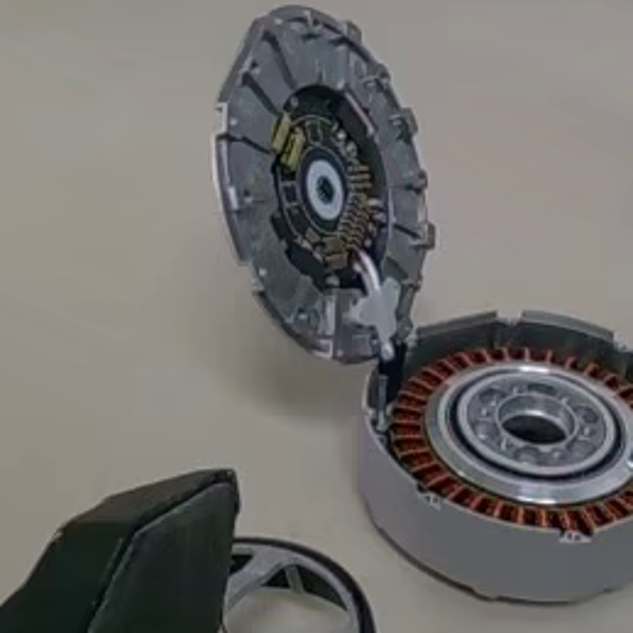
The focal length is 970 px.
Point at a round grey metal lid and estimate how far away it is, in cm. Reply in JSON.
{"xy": [318, 179], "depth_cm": 23.6}
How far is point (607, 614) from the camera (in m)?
0.221
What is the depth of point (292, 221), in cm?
22.7
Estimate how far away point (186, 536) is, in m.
0.088
